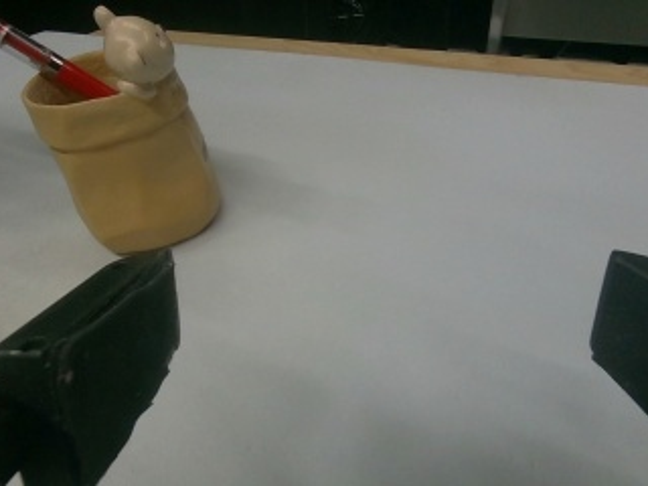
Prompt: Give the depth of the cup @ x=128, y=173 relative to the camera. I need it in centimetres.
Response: around 19.8 cm

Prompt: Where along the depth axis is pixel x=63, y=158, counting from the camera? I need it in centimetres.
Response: around 19.4 cm

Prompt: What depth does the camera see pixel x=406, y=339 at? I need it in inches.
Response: around 6.7 in

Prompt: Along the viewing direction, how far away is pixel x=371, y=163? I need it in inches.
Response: around 10.6 in

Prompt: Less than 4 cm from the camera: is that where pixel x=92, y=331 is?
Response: no

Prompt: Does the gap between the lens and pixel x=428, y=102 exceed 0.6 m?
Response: no

